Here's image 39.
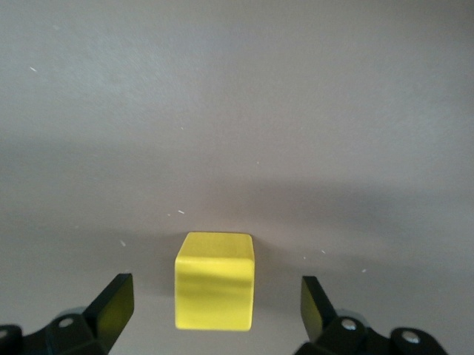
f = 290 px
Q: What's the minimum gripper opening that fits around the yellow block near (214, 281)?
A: 4.9 centimeters
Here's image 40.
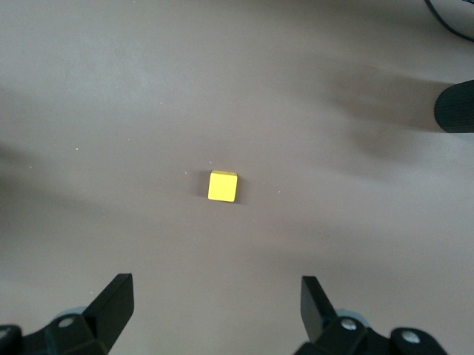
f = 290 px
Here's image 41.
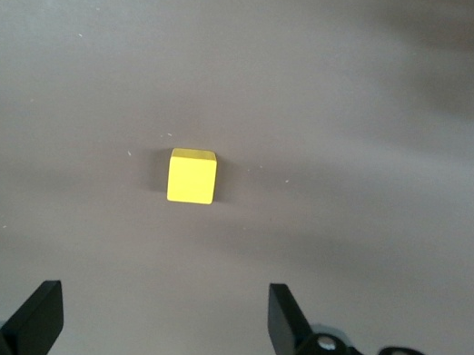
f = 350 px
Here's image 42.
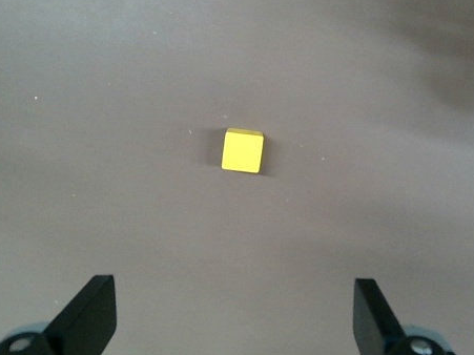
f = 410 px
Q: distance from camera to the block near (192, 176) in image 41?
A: About 37.5 centimeters.
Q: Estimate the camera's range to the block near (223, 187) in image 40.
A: Around 52.9 centimeters.
